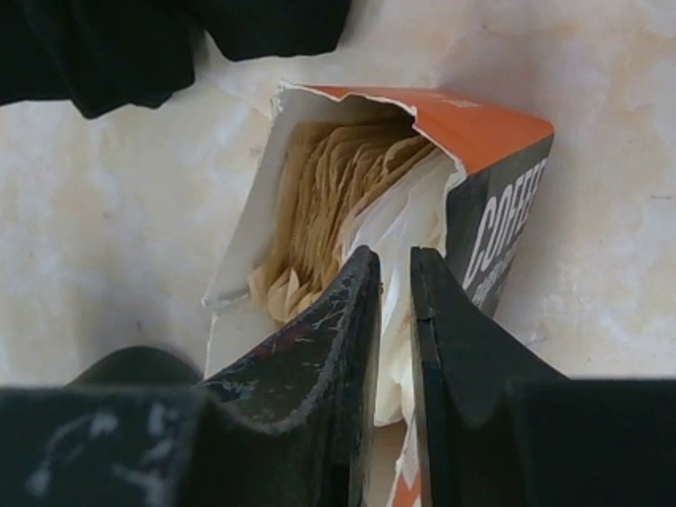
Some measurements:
Do I correct left or right to get aligned with the box near (492, 207)?
right
How far ahead of the fingertips is the box near (492, 207), measured along the gripper's pointing direction? (in cm) Number only.
3.1
